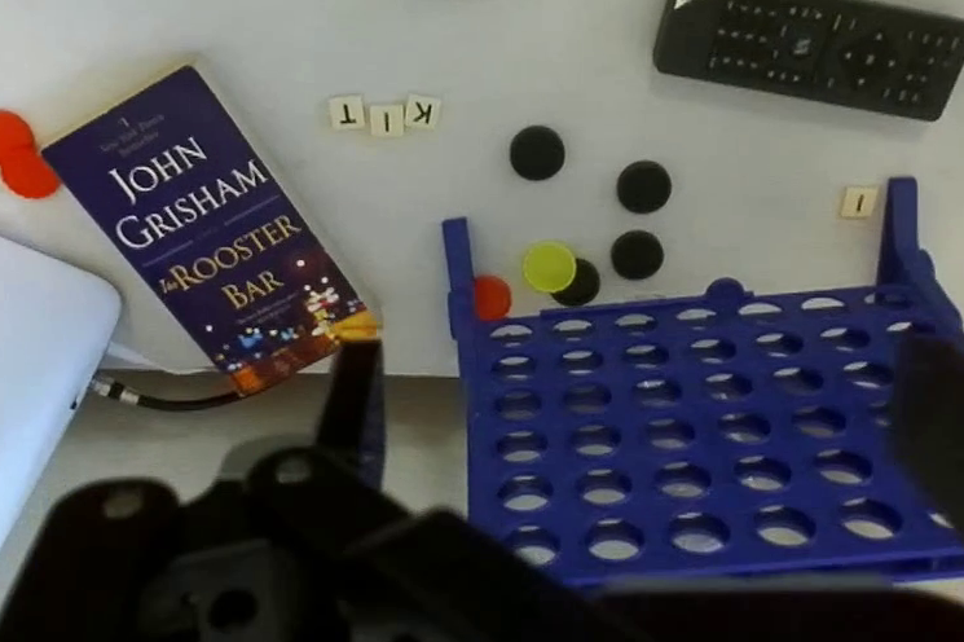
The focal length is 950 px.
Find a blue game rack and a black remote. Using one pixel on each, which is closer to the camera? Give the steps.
Blue game rack: at (681, 457), depth ≈ 43.0 cm
Black remote: at (766, 36), depth ≈ 48.8 cm
Depths: 43.0 < 48.8
Answer: blue game rack
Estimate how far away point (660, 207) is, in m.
0.562
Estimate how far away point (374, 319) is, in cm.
58.7
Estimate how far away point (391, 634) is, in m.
0.093
